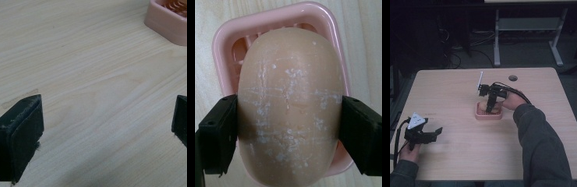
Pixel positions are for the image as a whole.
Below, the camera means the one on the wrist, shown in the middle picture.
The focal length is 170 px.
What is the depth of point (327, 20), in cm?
10.8
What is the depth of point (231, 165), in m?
0.15
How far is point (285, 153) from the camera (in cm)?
7.6
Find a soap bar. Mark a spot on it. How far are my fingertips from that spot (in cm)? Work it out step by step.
Where the fingertips would meet: at (284, 103), depth ≈ 11.2 cm
Soap bar: at (292, 105), depth ≈ 7.4 cm
Ahead = object depth - fingertip depth = 7.4 - 11.2 = -3.8 cm
Right of the fingertips ≈ 0.0 cm
Down from the fingertips ≈ -0.1 cm
Straight-line distance = √(ahead² + right² + down²) = √((-3.8)² + 0.0² + (-0.1)²) = 3.8 cm
